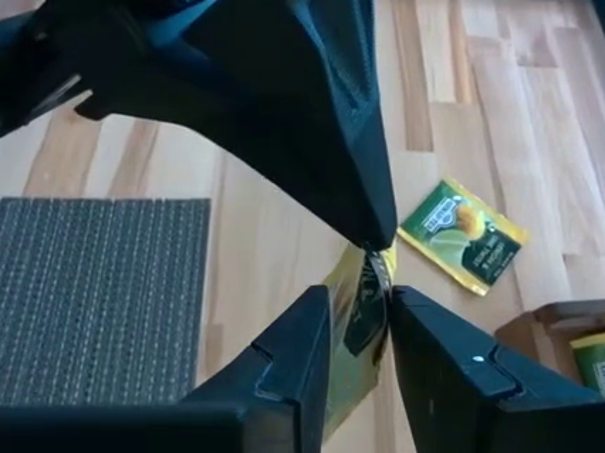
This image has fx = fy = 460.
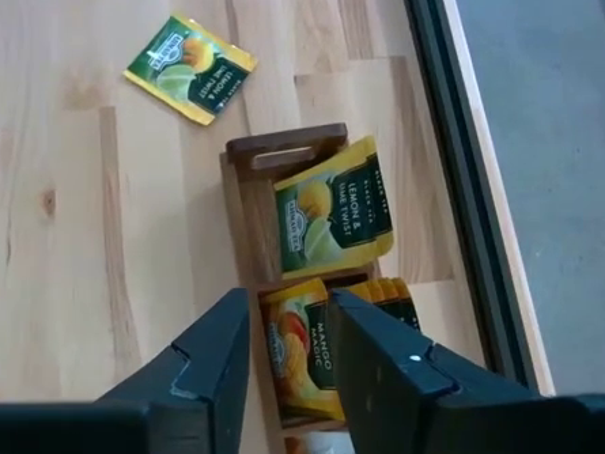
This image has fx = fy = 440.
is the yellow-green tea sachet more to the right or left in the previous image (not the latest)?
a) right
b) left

a)

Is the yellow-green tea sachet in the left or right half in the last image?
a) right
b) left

b)

